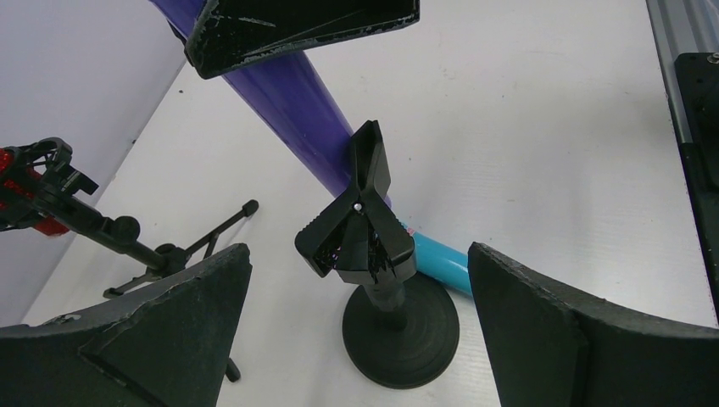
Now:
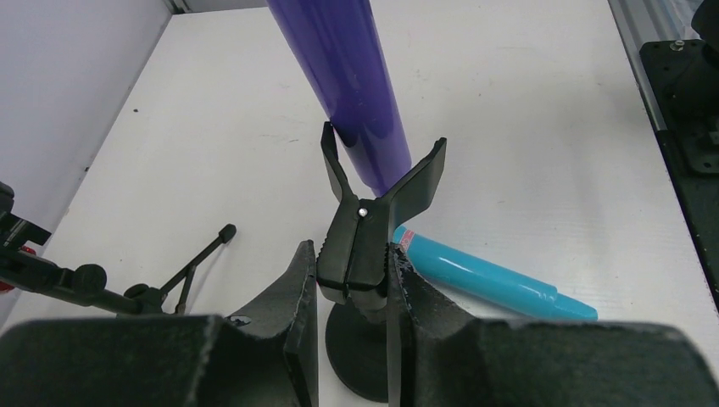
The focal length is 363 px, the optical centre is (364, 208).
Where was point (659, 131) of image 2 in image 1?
[683, 143]
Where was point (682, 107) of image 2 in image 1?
[711, 120]
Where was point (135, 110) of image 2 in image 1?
[180, 91]
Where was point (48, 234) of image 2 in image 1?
[96, 187]
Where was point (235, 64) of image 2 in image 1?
hidden
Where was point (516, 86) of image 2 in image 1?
[540, 90]
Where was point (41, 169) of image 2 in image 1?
[96, 137]
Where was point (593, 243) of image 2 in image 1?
[599, 248]
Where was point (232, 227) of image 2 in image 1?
[255, 203]
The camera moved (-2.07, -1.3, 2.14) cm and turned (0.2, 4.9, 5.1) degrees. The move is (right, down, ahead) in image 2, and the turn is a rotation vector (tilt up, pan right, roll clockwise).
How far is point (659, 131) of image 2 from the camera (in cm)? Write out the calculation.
In image 1: (683, 143)
Lens distortion: too large to triangulate
Depth by eye ≈ 40.2 cm
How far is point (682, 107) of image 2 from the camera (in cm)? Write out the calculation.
In image 1: (711, 120)
Lens distortion: too large to triangulate
Depth by eye ≈ 39.4 cm
